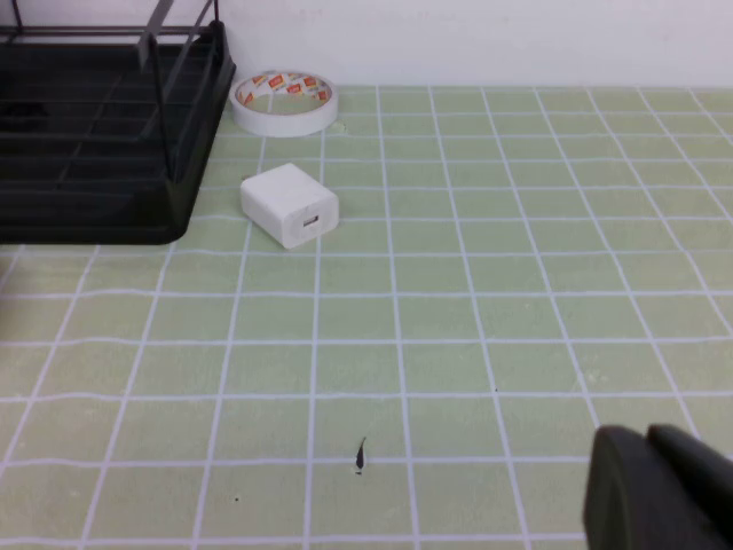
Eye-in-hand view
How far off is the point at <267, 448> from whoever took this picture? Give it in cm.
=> 34.2
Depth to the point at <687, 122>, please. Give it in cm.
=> 61.3
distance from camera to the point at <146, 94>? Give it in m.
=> 0.603
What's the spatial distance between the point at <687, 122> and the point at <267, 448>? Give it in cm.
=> 48.3
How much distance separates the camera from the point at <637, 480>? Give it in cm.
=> 9.6
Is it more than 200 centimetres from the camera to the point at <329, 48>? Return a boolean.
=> False
